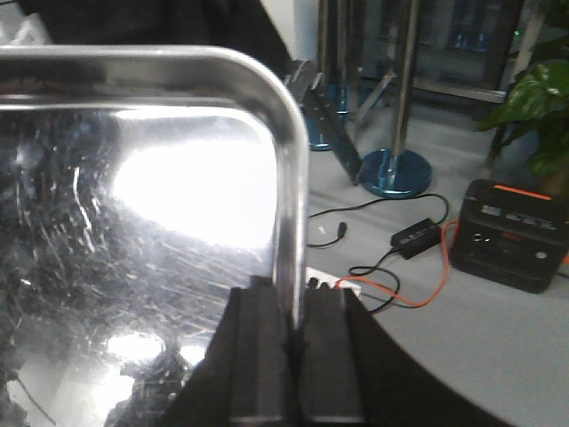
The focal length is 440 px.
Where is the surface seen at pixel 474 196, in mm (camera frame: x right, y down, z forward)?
(567, -8, 1319)

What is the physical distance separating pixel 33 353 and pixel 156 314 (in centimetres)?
6.1

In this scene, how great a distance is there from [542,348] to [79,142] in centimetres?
132.5

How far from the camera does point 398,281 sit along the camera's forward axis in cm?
138.1

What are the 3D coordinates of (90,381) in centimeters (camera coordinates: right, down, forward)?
(-7.9, 7.4, 18.1)

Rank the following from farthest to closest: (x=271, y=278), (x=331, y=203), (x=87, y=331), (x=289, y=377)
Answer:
(x=331, y=203) > (x=87, y=331) > (x=271, y=278) > (x=289, y=377)

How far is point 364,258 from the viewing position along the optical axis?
1.444 metres

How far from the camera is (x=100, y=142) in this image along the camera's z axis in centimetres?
18.7

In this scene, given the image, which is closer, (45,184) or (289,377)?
(289,377)

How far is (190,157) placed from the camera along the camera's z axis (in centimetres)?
18.1

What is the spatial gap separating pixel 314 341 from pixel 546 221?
1.328 metres

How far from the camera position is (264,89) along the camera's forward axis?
0.157 meters

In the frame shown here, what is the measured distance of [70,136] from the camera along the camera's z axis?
0.189 metres

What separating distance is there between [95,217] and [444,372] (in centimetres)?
118.1

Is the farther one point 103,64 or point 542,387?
point 542,387

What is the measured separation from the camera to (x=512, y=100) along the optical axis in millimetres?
1218

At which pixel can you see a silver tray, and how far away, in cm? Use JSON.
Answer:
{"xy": [134, 223], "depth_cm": 18.3}

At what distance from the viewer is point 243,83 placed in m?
0.163
